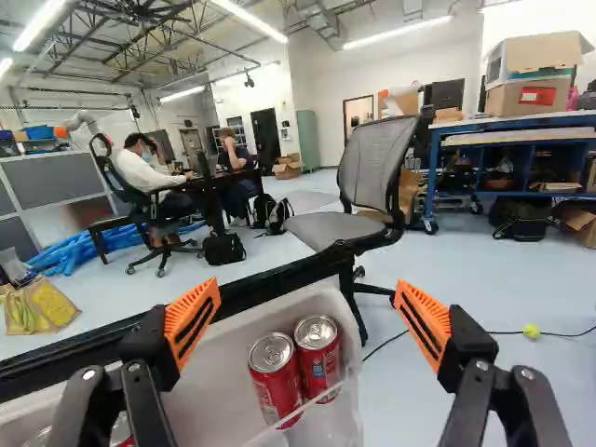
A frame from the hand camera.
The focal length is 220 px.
The camera's distance to pixel (323, 125) is greater than its distance to pixel (263, 258) by 4.63 m.
The distance from pixel (297, 238) to pixel (402, 75) is 5.57 m.
The direct distance between pixel (467, 17) and pixel (452, 69) works out to 0.96 m.
